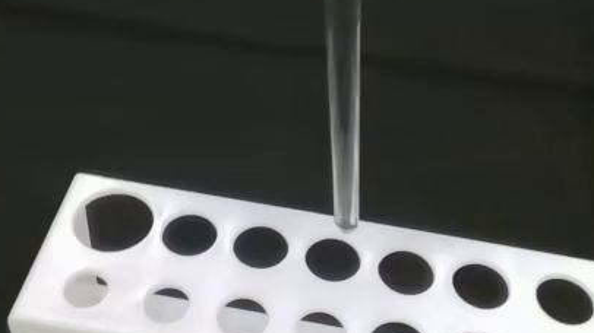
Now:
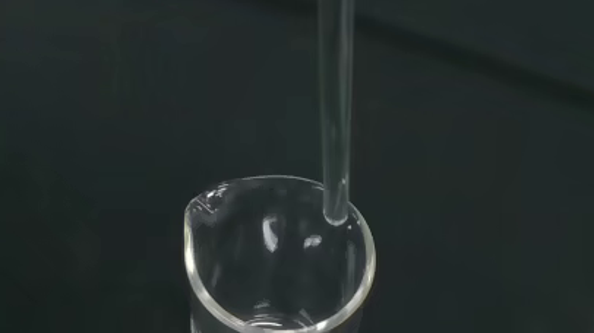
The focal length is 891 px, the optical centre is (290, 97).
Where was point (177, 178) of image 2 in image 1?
out of view
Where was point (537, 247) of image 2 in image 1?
[93, 160]
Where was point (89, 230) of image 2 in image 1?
out of view
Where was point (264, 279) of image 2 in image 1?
out of view
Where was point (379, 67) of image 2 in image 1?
out of view
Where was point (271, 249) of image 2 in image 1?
out of view
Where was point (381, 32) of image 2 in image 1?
out of view
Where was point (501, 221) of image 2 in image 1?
[60, 145]
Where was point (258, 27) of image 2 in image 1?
out of view
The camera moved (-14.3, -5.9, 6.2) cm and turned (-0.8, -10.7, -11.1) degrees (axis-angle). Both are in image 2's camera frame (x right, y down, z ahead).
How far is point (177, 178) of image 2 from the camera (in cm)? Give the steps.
Match in image 1: out of view, so can't triangulate
Estimated depth ≈ 45.8 cm
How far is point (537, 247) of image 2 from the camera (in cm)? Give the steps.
Match in image 1: (93, 160)
Lens distortion: small
With the camera's turn undone = (93, 160) rotated by (0.8, 10.7, 11.1) degrees = (255, 124)
Shift in x = 255 - 537 = -282 px
Pixels from centre = 255 - 290 = -35 px
Depth = (focal length × move right - pixels from centre × move ahead) / shift = (891 × (-14.3) - (-35) × 6.2) / (-282) = (-12741.3 - (-217)) / (-282) = -12524.3 / (-282) = 44.4 cm
